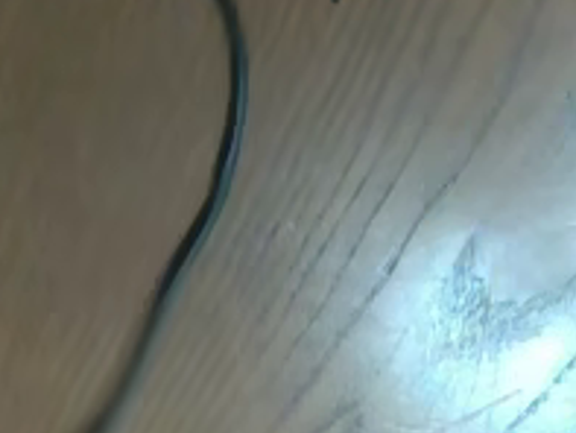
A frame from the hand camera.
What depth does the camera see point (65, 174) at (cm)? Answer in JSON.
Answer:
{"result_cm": 31}
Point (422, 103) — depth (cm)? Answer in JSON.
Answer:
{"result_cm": 30}
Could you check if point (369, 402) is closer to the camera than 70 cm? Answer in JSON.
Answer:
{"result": true}
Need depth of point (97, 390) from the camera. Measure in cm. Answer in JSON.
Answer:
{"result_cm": 34}
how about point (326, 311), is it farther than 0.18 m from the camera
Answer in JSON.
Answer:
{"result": true}
